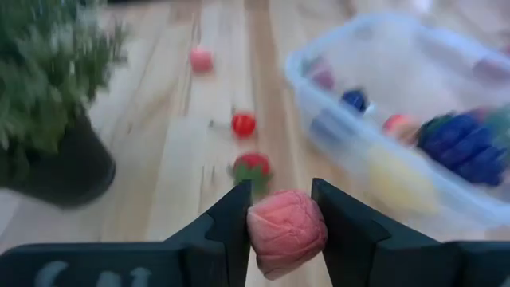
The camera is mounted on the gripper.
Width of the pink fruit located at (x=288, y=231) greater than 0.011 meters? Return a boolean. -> True
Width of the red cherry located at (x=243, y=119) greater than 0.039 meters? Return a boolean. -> False
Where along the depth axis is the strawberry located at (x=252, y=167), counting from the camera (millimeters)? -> 208 millimeters, roughly.
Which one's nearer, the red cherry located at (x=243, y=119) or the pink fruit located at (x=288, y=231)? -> Going with the pink fruit.
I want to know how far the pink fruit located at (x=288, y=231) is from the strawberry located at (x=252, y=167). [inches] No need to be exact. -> Approximately 5 inches.
